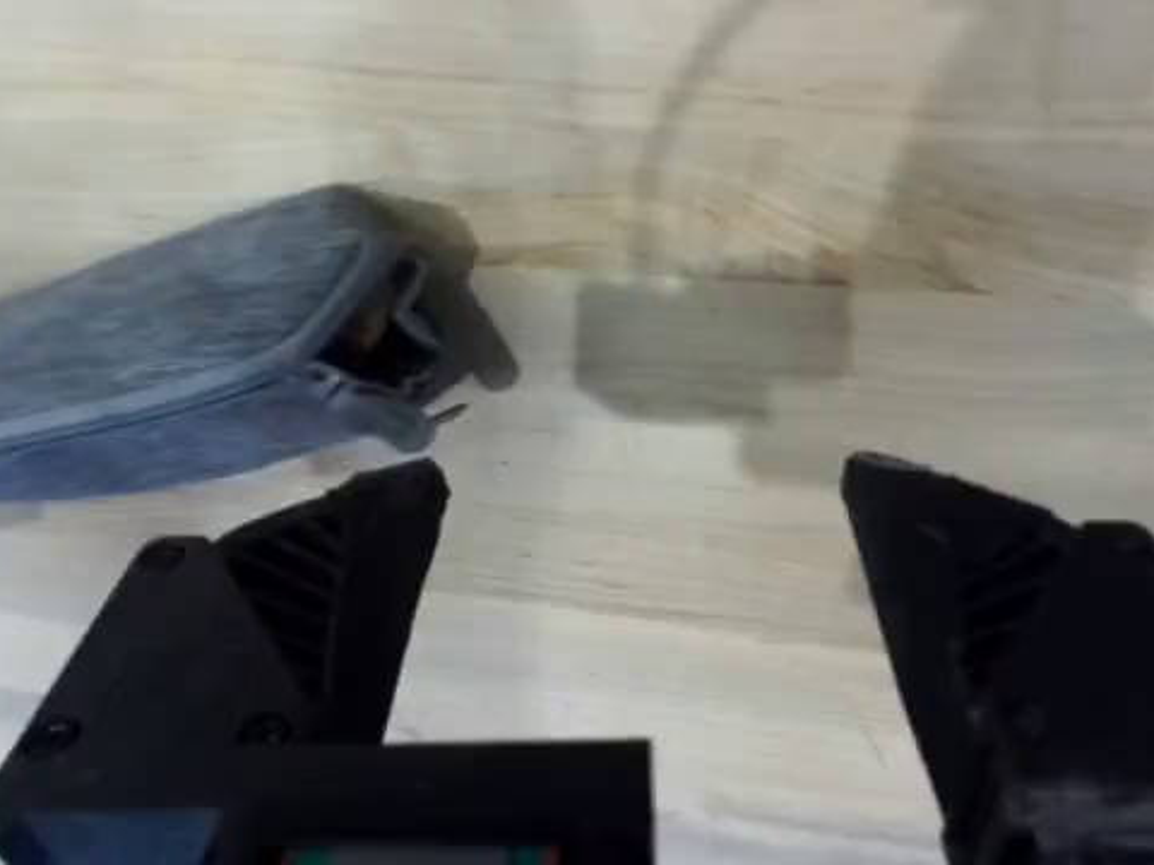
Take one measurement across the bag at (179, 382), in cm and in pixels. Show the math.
True span ≈ 8.5 cm
Edge pixels: (158, 242), (194, 482)
Apparent span = √((194 - 158)² + (482 - 242)²) = 243 px
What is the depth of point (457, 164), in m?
0.305
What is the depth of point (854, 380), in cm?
29.9
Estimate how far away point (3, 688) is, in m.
0.446
